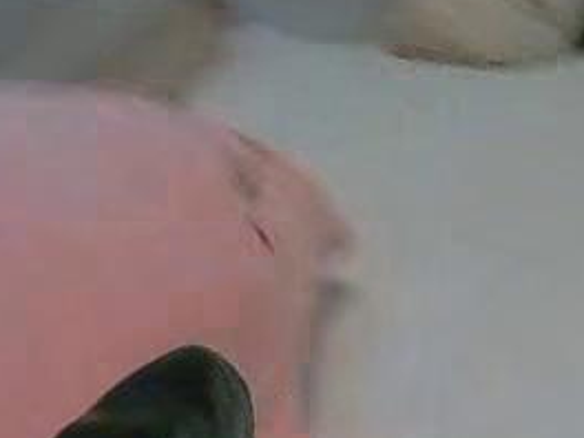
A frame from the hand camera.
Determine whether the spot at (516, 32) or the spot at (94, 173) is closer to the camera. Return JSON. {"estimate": "spot at (94, 173)"}
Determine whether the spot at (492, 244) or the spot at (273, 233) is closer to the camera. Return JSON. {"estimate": "spot at (273, 233)"}
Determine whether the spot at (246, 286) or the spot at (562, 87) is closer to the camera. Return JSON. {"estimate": "spot at (246, 286)"}
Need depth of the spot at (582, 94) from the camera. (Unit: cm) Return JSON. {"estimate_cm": 88.7}
